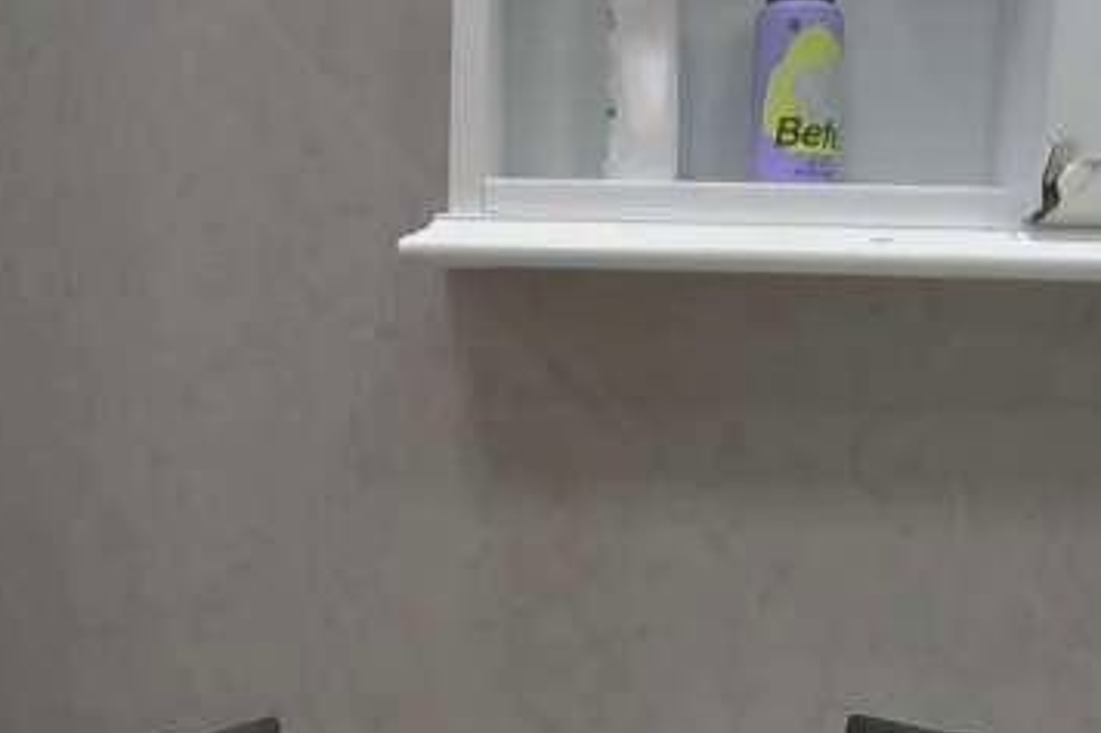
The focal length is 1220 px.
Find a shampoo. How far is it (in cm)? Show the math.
Pixel: (799, 66)
Endpoints: (756, 63), (842, 63)
Size in the image = 842 - 756 = 86 px
Real size ≈ 4.2 cm
Depth = focal length * real size / size in the image = 1220 * 4.2 / 86 = 59.6 cm
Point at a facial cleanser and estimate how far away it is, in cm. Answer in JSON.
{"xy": [644, 41], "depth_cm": 61.4}
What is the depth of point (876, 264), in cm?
55.1
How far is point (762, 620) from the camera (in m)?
0.70
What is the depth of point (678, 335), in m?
0.68
